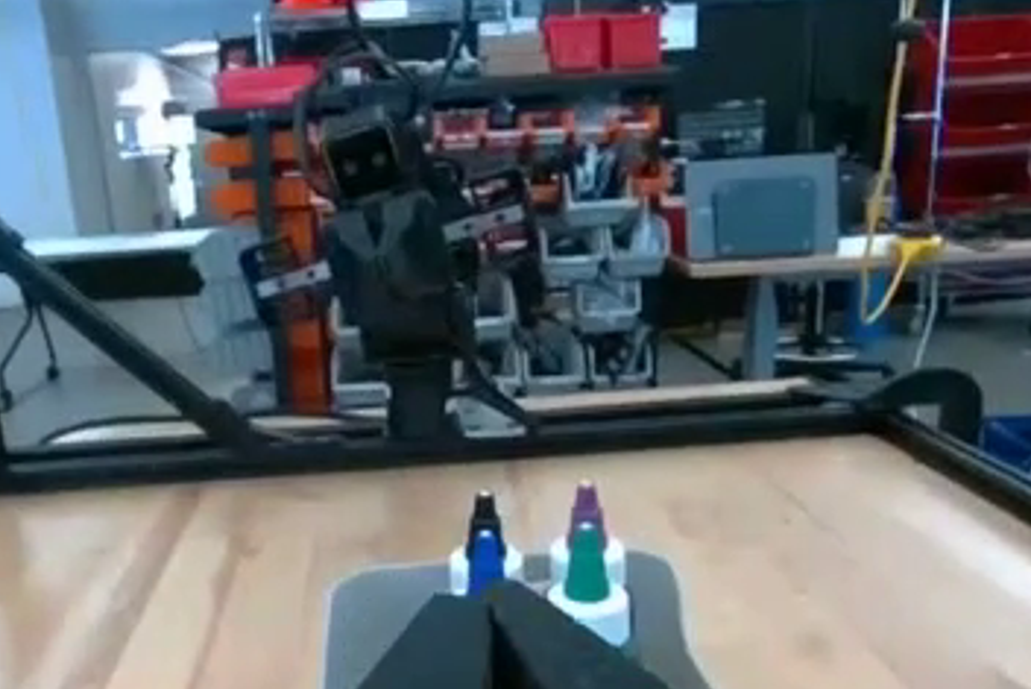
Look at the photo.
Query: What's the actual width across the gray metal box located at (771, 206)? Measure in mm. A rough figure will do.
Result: 221
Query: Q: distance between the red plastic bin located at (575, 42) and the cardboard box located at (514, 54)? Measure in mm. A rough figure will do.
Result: 141
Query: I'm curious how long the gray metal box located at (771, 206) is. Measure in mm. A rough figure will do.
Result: 337
